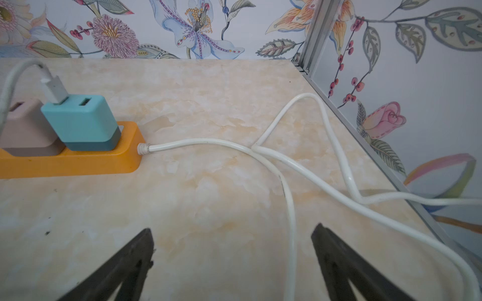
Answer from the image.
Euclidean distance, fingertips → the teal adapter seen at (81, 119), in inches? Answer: approximately 6.4 in
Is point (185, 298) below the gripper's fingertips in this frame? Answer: yes
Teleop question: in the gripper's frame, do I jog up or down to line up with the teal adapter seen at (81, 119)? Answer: up
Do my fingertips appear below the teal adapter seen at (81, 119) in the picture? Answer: yes
